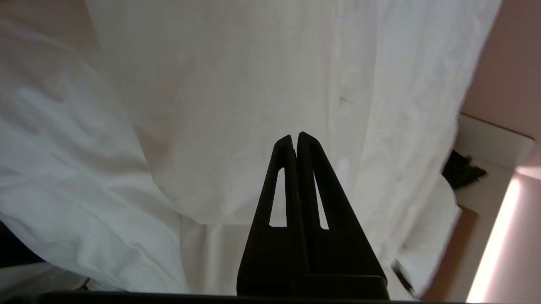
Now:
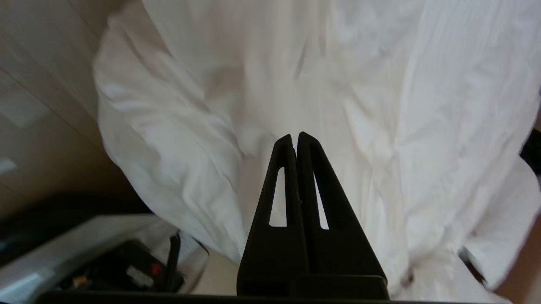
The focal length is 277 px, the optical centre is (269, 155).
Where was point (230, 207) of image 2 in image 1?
[150, 269]
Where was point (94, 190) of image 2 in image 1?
out of view
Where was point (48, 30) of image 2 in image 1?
out of view
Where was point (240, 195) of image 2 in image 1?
[162, 256]
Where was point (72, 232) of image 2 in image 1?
out of view
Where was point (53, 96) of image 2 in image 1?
out of view
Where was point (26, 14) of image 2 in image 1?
out of view
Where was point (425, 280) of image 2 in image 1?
hidden
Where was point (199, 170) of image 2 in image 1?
[102, 235]
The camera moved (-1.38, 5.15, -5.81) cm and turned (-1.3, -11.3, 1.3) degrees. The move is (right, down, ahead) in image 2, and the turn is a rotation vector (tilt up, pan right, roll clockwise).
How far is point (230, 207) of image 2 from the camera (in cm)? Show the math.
Same point in image 1: (150, 269)
Lens distortion: small
Without the rotation = (150, 269) rotated by (1.3, 11.3, -1.3) degrees = (213, 257)
Disparity in y = 257 − 207 = 50 px
Pixels from centre = 257 − 155 = 102 px
Depth = (focal length × move down − pixels from centre × move ahead) / disparity = (277 × 5.15 − 102 × (-5.81)) / 50 = (1426.55 − (-592.62)) / 50 = 2019.17 / 50 = 40.4 cm
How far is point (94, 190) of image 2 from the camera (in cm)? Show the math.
Same point in image 1: out of view, so can't triangulate
Estimated depth ≈ 79.3 cm
